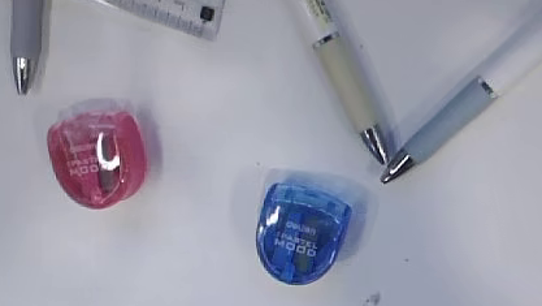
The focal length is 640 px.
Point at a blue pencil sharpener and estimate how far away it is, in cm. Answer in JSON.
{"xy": [304, 222], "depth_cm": 26.3}
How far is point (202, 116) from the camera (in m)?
0.278
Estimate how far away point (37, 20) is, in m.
0.275
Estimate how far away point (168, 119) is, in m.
0.281
